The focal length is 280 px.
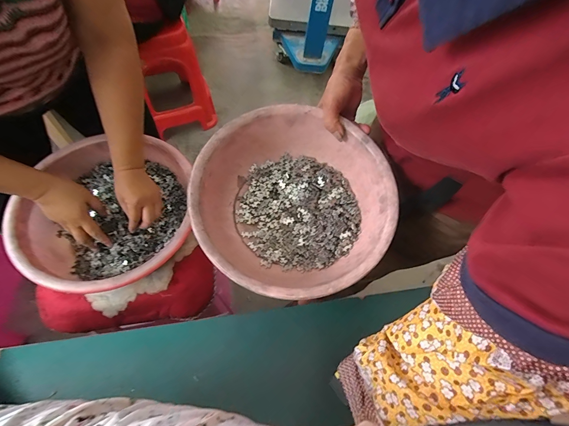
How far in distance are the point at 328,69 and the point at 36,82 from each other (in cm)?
143.4

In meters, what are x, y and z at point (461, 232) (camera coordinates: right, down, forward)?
(0.269, 0.030, 0.435)

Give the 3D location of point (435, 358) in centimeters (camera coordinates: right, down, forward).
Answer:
(12.4, 12.0, 23.4)

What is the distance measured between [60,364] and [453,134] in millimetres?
506

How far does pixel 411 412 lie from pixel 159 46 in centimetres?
120.3

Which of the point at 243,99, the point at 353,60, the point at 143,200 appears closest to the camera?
the point at 353,60

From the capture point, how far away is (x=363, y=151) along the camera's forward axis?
459 millimetres

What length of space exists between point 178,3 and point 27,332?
1.304 metres

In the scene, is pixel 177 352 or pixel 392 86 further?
pixel 177 352

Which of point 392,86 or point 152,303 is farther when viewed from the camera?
point 152,303

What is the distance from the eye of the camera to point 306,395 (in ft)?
1.244

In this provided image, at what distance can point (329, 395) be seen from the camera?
37.9 cm

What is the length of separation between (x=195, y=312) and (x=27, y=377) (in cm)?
28.4

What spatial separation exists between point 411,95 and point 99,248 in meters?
0.615

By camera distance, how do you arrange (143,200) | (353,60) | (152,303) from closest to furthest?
(353,60)
(143,200)
(152,303)

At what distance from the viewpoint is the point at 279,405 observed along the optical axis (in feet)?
1.211

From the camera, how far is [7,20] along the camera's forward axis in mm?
320

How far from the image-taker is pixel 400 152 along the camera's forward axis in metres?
0.440

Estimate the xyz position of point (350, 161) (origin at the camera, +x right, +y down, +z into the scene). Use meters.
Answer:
(0.113, -0.090, 0.492)

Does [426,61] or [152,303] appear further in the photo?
[152,303]

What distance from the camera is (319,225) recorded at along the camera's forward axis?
18.57 inches

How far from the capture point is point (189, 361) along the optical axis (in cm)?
37.6

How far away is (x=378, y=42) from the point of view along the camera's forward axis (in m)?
0.261
